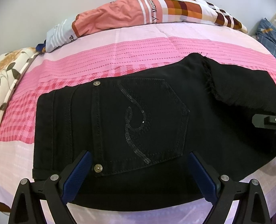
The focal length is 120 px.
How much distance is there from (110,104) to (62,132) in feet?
0.237

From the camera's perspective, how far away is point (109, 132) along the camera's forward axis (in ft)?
0.449

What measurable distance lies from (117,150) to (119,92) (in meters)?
0.073

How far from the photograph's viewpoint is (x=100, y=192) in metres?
0.108

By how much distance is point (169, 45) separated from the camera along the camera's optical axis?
10.94 inches

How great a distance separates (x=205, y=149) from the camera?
12.7 centimetres

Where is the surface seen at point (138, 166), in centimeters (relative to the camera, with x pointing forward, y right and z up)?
(12.2, 0.1, -5.8)

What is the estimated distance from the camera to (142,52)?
26.6 cm

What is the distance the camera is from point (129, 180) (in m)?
0.115

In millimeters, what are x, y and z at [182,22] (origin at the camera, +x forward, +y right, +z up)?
(387, 184, 370)

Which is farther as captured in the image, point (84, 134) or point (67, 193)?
point (84, 134)

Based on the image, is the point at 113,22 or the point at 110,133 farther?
the point at 113,22

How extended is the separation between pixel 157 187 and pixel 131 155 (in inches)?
1.80

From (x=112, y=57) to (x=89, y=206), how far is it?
28.7 cm

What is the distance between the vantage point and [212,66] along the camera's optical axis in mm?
183

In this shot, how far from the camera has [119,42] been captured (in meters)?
0.311

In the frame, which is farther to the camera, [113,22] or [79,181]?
[113,22]
